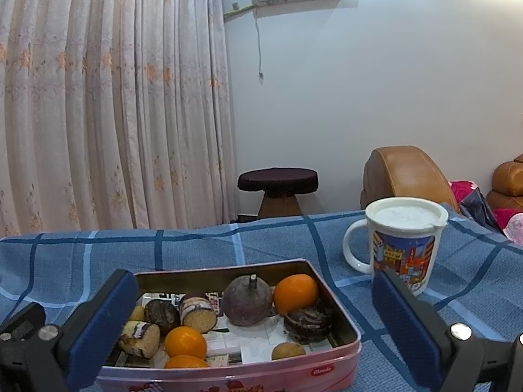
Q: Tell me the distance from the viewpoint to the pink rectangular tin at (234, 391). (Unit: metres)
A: Somewhere near 0.158 m.
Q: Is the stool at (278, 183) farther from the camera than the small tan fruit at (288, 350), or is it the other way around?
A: The stool lies farther out.
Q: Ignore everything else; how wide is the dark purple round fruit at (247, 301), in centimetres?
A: Maybe 5.0 cm.
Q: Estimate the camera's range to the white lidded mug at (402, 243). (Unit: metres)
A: It's about 0.256 m away.
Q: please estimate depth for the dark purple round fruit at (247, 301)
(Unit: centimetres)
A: It's 25.0 cm away.
